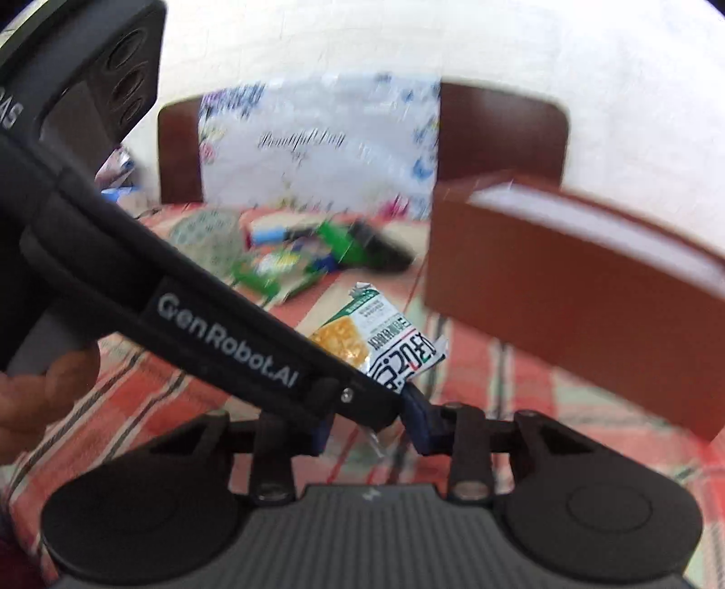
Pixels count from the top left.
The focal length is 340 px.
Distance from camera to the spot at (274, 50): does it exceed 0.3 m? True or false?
true
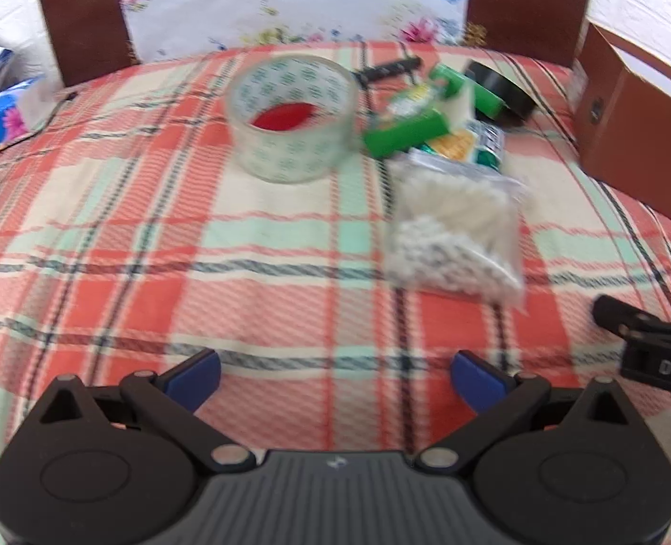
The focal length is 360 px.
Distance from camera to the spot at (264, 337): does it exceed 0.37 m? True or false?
false
